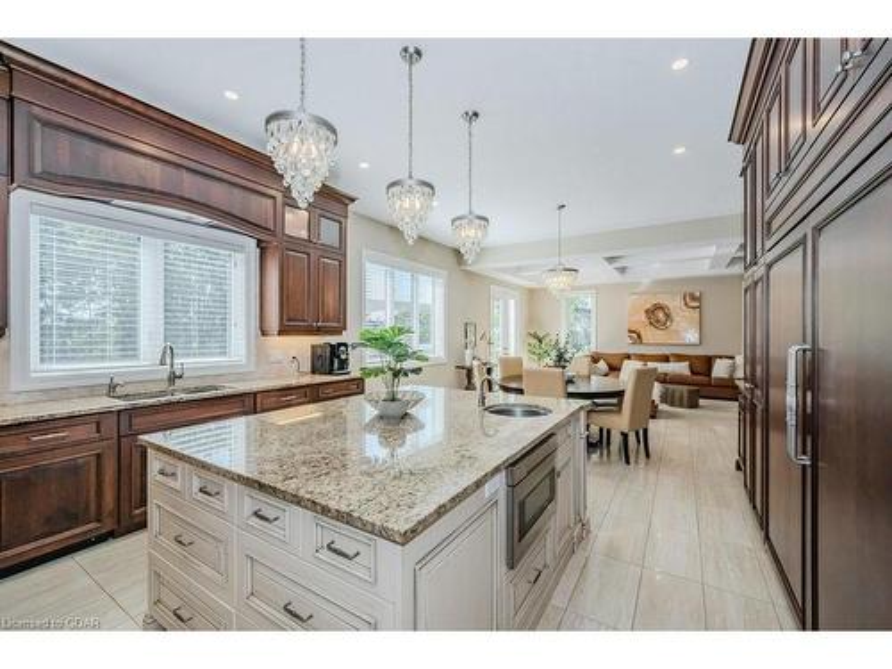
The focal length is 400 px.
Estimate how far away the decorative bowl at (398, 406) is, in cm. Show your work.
Endpoints: (366, 401), (424, 395)
True size: about 29.6 cm
Size in the image = sqrt((424 - 366)^2 + (401 - 395)^2) = 58 px
Depth = focal length * true size / size in the image = 400 * 29.6 / 58 = 204.1 cm
